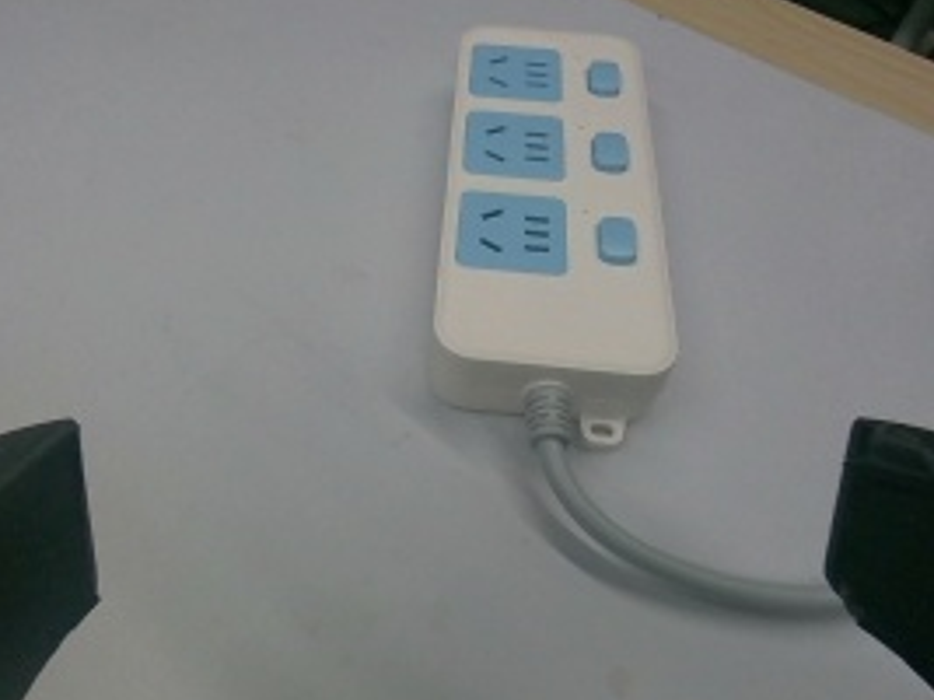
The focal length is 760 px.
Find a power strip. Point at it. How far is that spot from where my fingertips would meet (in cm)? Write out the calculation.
Where the fingertips would meet: pixel (450, 442), depth ≈ 11.2 cm
Power strip: pixel (554, 313), depth ≈ 22.1 cm
Ahead = object depth - fingertip depth = 22.1 - 11.2 = 10.9 cm
Right of the fingertips ≈ 3.9 cm
Down from the fingertips ≈ -3.1 cm
Total distance = sqrt(ahead^2 + right^2 + down^2) = sqrt(10.9^2 + 3.9^2 + (-3.1)^2) = 12.0 cm
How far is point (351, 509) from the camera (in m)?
0.22
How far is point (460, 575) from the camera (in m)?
0.21
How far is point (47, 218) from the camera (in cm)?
28.2
